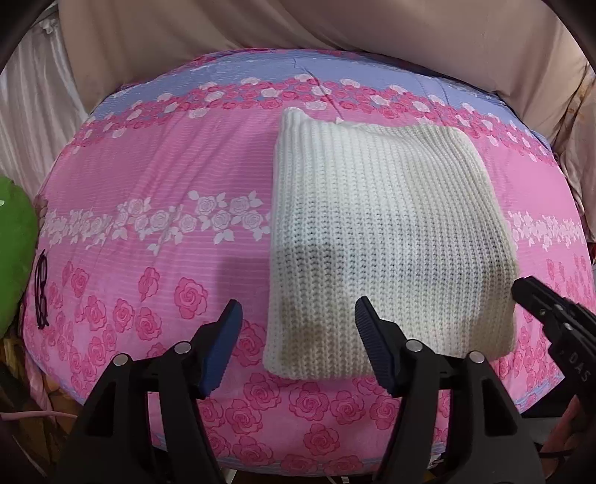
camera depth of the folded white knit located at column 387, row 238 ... 153 mm
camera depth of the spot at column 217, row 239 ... 216 mm
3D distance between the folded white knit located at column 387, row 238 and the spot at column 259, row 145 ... 204 mm
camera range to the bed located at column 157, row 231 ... 216 mm
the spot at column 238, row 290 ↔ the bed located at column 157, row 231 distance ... 117 mm
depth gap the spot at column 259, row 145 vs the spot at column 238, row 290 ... 76 mm
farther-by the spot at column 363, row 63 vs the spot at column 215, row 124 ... 126 mm
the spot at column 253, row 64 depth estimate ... 396 mm
